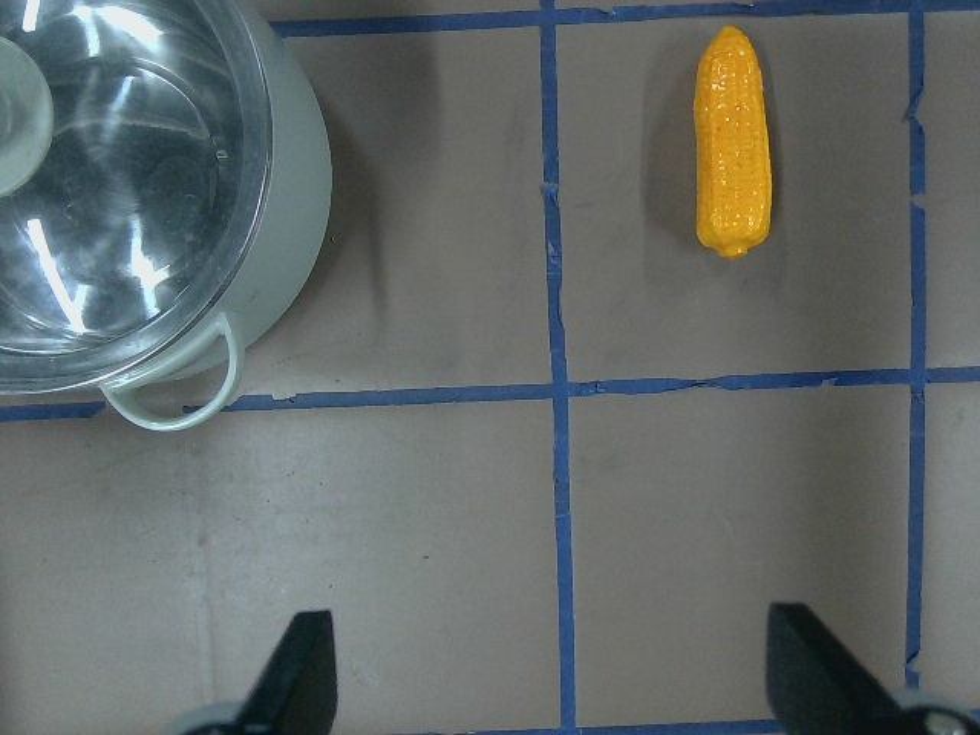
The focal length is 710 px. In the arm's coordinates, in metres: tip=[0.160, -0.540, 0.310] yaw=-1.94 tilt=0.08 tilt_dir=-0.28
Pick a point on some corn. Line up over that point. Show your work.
Corn: pixel (732, 137)
Spot straight below the gripper: (517, 447)
Error right in the picture ≈ 0.131 m
Error up in the picture ≈ 0.189 m
Picture right, in the arm's axes = (cos(yaw), sin(yaw)) = (cos(-1.94), sin(-1.94)) = (-0.361, -0.933)
Picture up, in the arm's axes = (-sin(yaw), cos(yaw)) = (0.933, -0.361)
Move = error right × picture right + error up × picture up = 0.131 × (-0.361, -0.933) + 0.189 × (0.933, -0.361) = (0.129, -0.190) m
New position = tip + move = (0.160, -0.540) + (0.129, -0.190) = (0.289, -0.730) m
Distance to move = √(0.129² + (-0.190)²) = 0.230 m
Already lined up (within 0.02 m)? 0.230 ≥ 0.02, so no
